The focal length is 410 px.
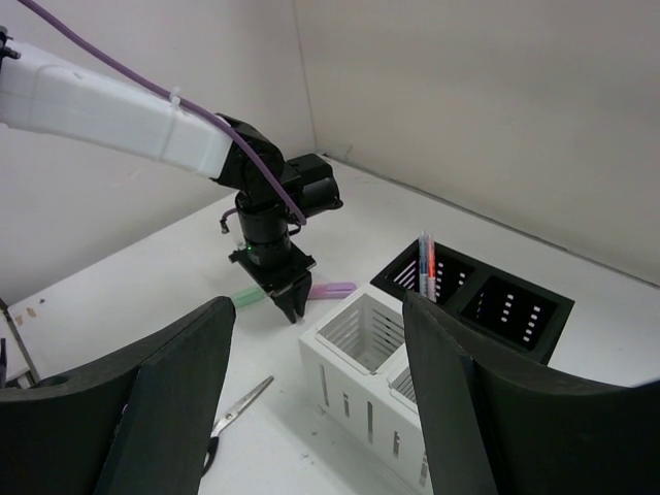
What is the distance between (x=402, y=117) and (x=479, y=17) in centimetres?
23.2

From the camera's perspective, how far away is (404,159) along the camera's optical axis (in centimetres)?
86.2

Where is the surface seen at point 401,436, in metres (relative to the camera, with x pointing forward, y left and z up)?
(0.356, -0.061, -0.164)

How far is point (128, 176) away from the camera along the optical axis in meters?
0.766

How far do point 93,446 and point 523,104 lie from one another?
0.702 metres

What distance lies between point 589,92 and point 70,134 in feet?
2.037

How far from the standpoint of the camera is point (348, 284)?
0.622m

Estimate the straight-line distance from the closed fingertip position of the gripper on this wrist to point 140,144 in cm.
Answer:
28.8

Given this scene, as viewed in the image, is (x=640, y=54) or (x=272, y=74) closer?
(x=640, y=54)

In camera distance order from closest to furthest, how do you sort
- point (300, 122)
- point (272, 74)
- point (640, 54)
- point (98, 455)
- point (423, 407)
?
point (98, 455)
point (423, 407)
point (640, 54)
point (272, 74)
point (300, 122)

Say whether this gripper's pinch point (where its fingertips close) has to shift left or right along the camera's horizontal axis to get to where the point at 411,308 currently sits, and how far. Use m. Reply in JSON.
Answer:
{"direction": "right", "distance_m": 0.031}

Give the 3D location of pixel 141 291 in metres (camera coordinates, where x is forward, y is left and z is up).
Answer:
(0.673, 0.316, -0.068)

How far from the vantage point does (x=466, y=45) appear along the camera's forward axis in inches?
25.37

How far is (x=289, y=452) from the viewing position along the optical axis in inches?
17.67

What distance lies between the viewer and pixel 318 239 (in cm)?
74.4

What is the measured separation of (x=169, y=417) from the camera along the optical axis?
0.091 meters

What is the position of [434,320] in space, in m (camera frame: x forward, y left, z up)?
(0.111, -0.028, -0.019)

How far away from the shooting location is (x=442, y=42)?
2.202 feet

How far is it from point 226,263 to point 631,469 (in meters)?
0.703

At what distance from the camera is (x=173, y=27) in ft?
2.371

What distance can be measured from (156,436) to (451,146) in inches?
29.97

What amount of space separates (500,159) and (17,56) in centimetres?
66.0

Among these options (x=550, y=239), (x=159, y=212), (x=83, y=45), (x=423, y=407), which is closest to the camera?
(x=423, y=407)

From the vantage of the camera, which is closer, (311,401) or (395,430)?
(395,430)

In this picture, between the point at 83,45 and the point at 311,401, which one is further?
the point at 311,401

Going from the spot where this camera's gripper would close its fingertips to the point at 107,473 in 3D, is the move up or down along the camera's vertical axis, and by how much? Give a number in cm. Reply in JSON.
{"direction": "down", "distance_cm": 1.8}

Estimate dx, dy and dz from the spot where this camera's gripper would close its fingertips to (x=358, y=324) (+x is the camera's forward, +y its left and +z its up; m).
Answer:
(0.319, -0.035, -0.066)
